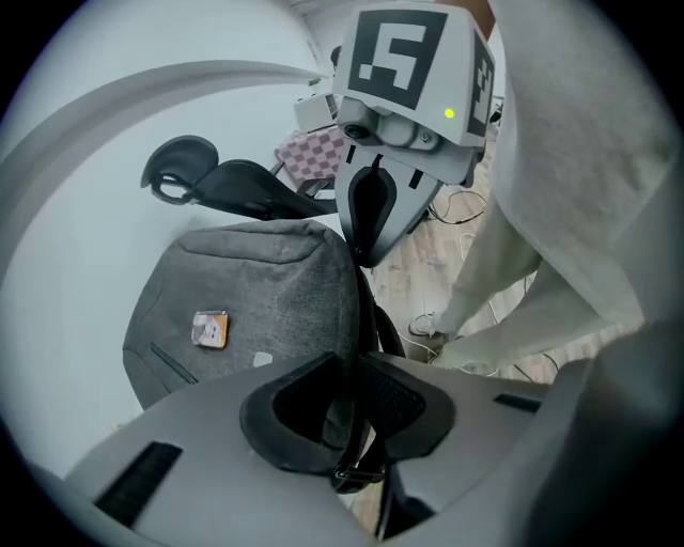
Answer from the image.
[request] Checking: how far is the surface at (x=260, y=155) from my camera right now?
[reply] 39 inches
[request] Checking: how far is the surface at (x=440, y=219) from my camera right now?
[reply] 51 inches
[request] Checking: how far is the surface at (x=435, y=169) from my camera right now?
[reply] 3 inches
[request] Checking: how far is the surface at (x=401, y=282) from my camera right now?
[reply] 45 inches
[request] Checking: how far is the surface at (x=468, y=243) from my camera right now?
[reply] 45 inches
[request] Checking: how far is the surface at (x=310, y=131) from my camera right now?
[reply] 42 inches
